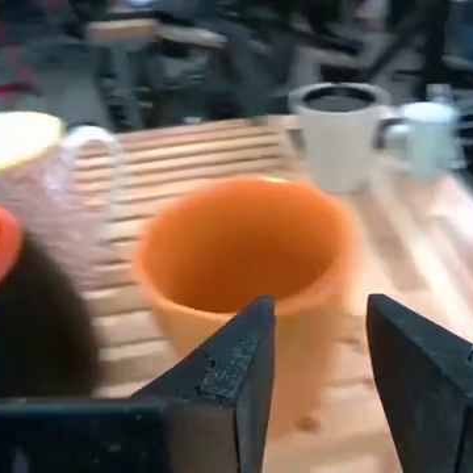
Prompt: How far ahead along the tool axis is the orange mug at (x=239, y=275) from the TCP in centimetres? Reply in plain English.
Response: Depth-wise, along the approach, the orange mug at (x=239, y=275) lies in front of the fingers by 9.3cm.

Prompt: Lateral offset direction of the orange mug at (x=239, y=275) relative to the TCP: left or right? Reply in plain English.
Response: To center on the orange mug at (x=239, y=275), the arm must translate left.

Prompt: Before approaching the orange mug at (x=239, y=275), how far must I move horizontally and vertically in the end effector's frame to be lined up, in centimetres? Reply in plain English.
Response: To center the orange mug at (x=239, y=275) on the tool axis, the gripper moves 3.1cm to the left and 3.1cm down.

